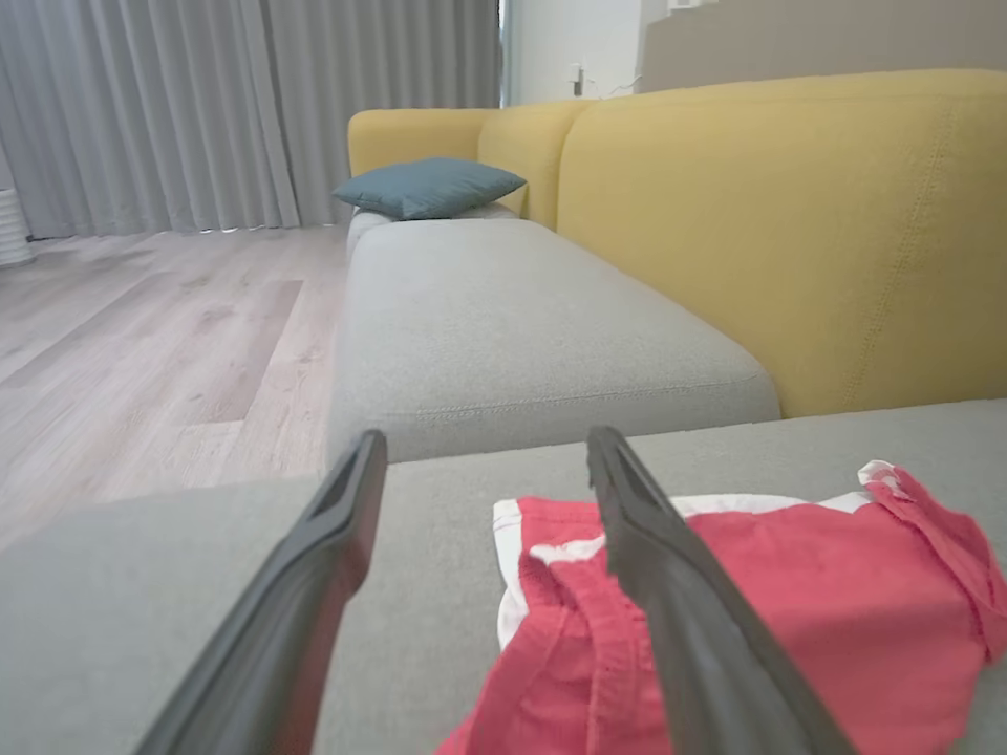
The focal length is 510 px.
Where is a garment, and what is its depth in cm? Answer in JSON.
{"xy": [809, 620], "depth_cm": 20.2}
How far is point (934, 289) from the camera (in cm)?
53.8
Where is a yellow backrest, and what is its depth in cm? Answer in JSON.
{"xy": [819, 232], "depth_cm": 61.2}
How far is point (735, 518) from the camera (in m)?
0.28
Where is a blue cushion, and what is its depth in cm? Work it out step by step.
Position in the image: (427, 186)
Edges: (333, 192), (525, 185)
Apparent size = √((525 − 333)² + (192 − 185)²) = 192 px
Actual size ≈ 64.3 cm
Distance = focal length × actual size / apparent size = 510 × 64.3 / 192 = 170.8 cm
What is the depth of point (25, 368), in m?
1.43
